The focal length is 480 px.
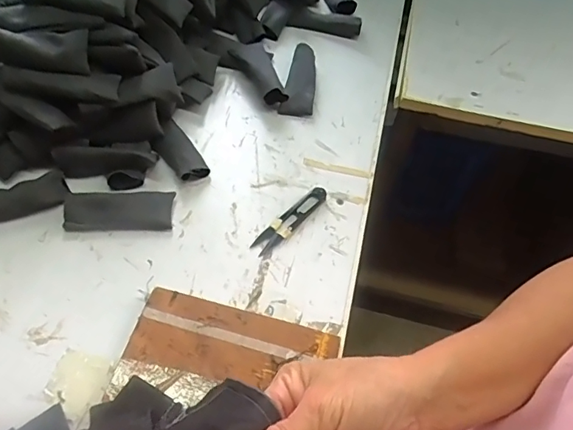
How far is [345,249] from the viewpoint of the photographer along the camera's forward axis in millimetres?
485

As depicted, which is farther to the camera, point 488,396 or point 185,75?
point 185,75

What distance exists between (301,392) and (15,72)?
1.333ft

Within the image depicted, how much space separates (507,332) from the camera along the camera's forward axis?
29.2 cm

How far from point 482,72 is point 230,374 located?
20.18 inches

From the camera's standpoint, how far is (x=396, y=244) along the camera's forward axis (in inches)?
42.17

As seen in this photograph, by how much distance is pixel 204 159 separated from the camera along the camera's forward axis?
1.774 ft

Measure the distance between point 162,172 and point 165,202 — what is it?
0.049m

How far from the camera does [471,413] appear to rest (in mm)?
274

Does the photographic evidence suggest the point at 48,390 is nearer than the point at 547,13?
Yes

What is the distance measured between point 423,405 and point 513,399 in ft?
0.219

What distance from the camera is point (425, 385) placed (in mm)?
262

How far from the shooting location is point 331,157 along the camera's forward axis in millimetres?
556

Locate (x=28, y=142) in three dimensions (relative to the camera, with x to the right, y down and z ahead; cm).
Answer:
(-26.9, -7.6, 49.5)

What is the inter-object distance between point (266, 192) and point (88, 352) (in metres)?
0.235

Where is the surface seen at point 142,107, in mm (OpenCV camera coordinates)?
(-153, -114, 506)

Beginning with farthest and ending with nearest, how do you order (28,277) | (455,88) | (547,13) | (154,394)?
(547,13), (455,88), (28,277), (154,394)

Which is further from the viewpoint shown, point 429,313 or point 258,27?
point 429,313

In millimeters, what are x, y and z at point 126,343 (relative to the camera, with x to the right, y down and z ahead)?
(-137, 110, 409)

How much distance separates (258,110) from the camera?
591mm

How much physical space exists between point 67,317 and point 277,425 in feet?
0.867

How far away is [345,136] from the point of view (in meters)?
0.575

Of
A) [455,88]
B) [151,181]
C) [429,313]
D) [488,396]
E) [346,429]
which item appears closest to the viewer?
[346,429]
